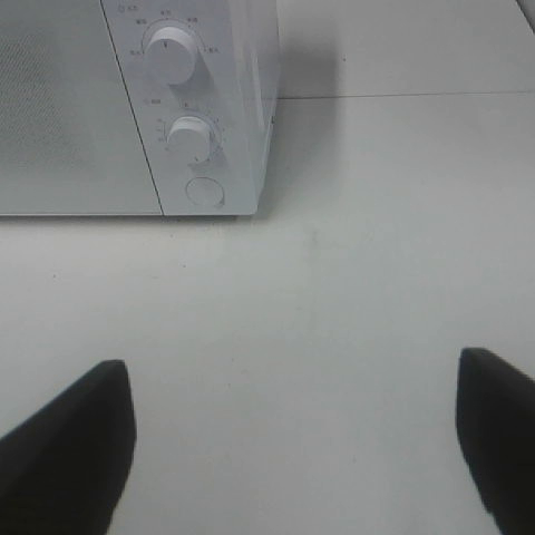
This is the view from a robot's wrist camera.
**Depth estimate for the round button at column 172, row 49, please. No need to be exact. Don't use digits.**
three hundred ninety-eight millimetres

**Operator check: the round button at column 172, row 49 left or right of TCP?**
left

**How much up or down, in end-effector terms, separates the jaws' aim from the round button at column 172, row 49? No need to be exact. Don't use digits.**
sixty-one millimetres up

